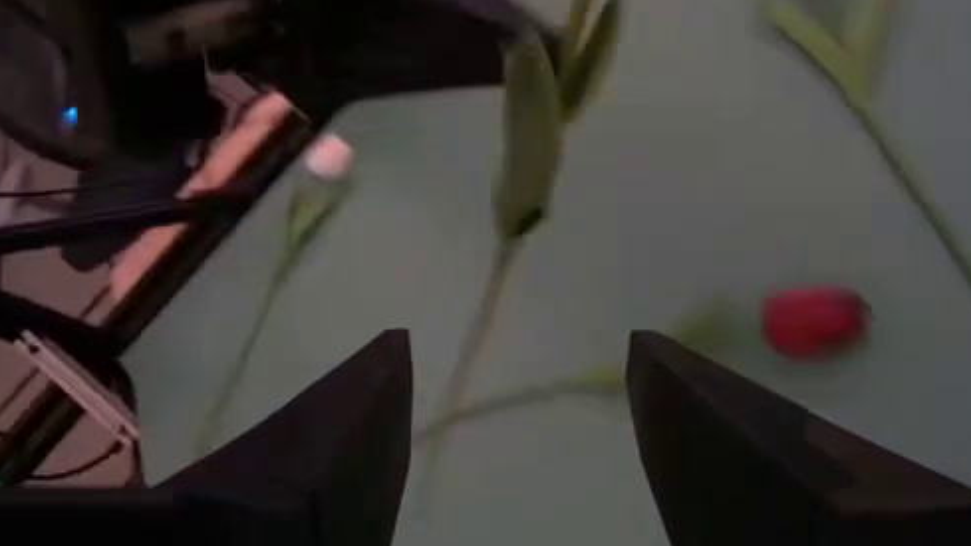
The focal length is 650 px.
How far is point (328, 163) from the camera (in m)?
0.608
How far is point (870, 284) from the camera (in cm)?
31.7
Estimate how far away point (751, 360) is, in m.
0.331
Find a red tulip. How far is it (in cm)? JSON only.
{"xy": [819, 314], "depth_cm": 29.6}
